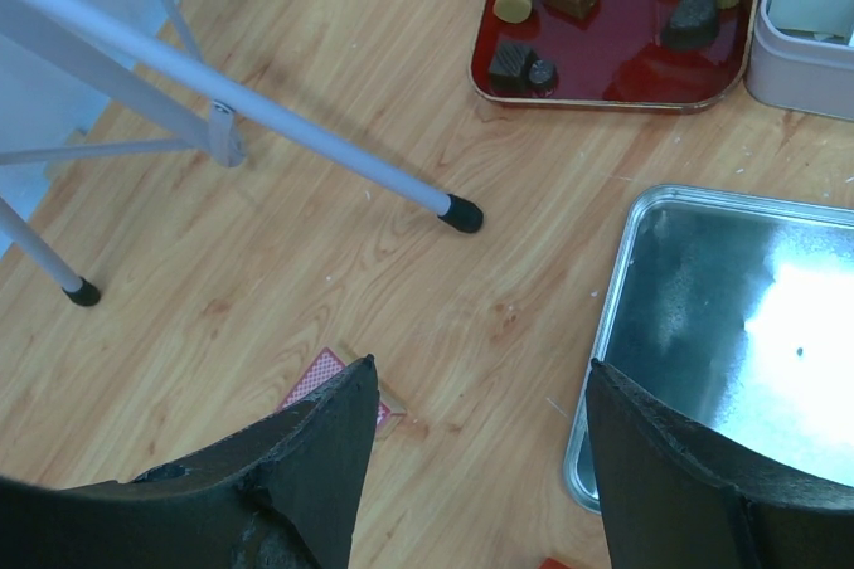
<question>how far is the chocolate near column 514, row 56 away from the gripper tips
Measure in meters. Just the number.</question>
<answer>0.269</answer>
<question>Are you pointing at the red tray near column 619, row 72 closely enough that the miss is under 0.05 m? (yes/no)</question>
<answer>no</answer>
<question>Ignoring left-right and up-down, how far ahead of the fingers along the gripper's pointing direction is the red tray? Measure in meters. Just the number.</question>
<answer>0.246</answer>
